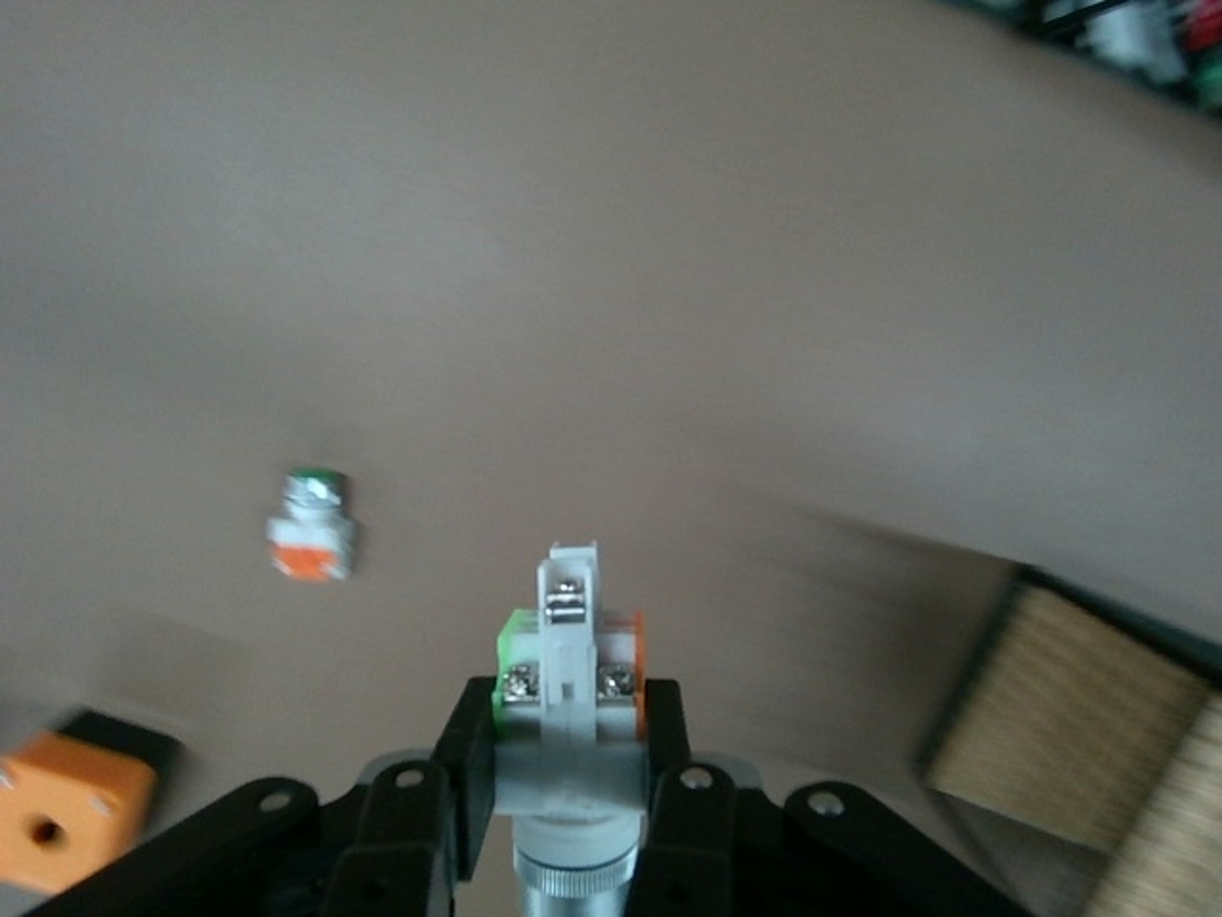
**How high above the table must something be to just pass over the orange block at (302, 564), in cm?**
Its top is 2.9 centimeters up.

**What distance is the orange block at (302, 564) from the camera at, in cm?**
Around 44.2 centimeters.

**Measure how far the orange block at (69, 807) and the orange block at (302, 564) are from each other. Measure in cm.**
~19.7 centimeters

